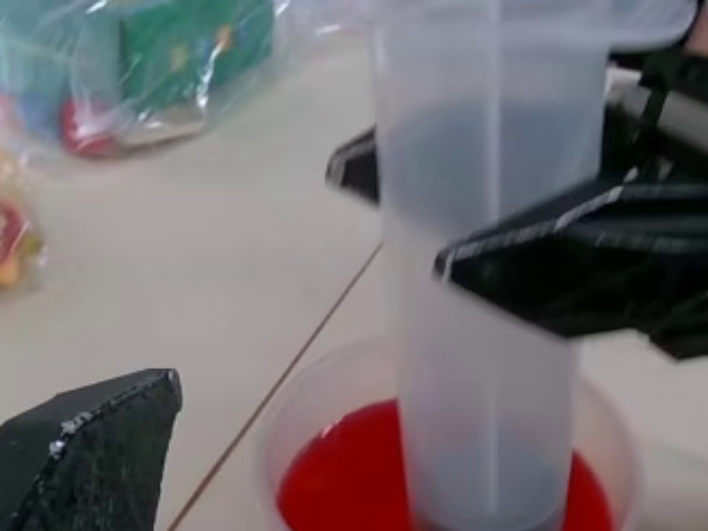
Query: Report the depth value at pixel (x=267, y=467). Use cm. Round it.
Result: 20 cm.
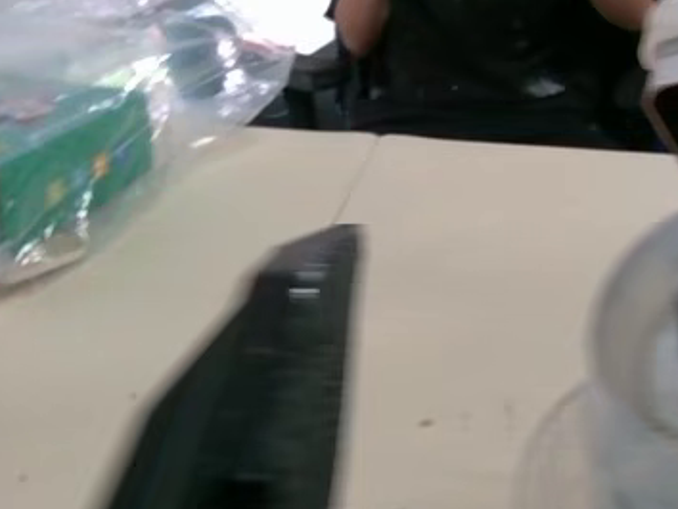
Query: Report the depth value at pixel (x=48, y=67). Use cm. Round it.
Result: 57 cm.
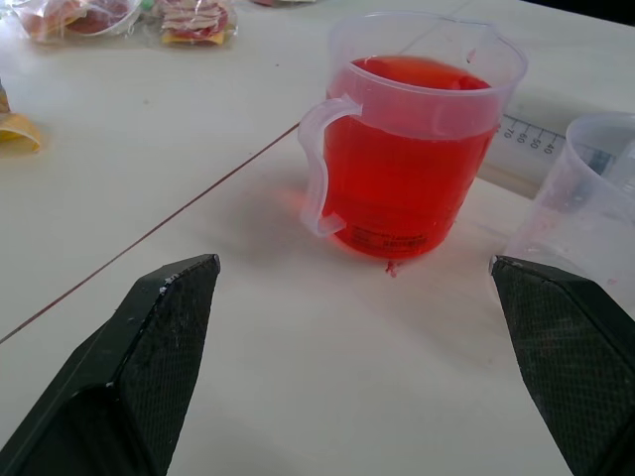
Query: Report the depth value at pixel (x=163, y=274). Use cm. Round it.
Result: 8 cm.
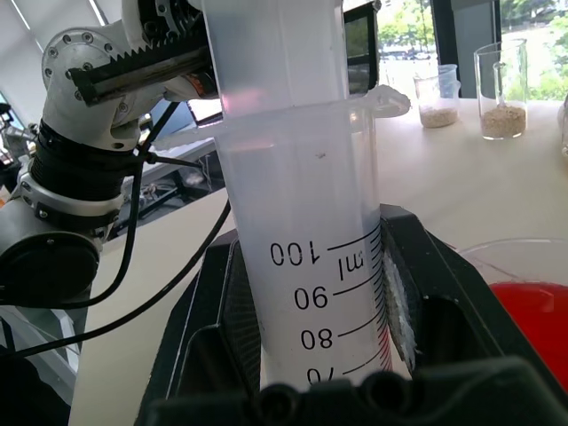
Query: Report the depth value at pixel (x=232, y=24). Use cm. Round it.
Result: 7 cm.
